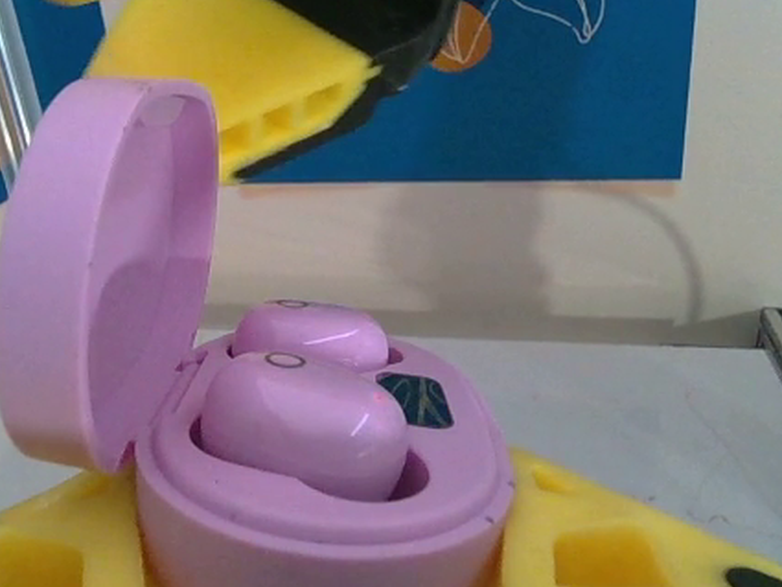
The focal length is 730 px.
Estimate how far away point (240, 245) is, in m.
0.77
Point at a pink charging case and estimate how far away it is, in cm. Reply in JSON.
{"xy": [287, 575], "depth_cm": 5.9}
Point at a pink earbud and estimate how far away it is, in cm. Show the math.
Position in the image: (284, 413)
Endpoints: (208, 389), (407, 454)
Size in the image = √((407 - 208)² + (454 - 389)²) = 209 px
Physical size ≈ 2.0 cm
Depth = focal length × physical size / size in the image = 730 × 2.0 / 209 = 7.0 cm
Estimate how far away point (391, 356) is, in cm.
9.4
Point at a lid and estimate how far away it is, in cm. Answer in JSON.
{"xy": [120, 230], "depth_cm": 8.8}
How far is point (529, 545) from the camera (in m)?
0.07
